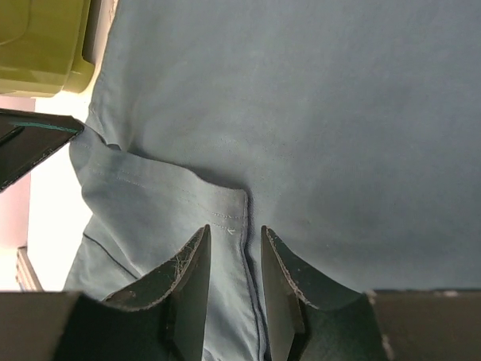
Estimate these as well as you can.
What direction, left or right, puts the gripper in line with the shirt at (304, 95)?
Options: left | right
right

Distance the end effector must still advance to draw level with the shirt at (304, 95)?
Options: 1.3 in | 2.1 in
2.1 in

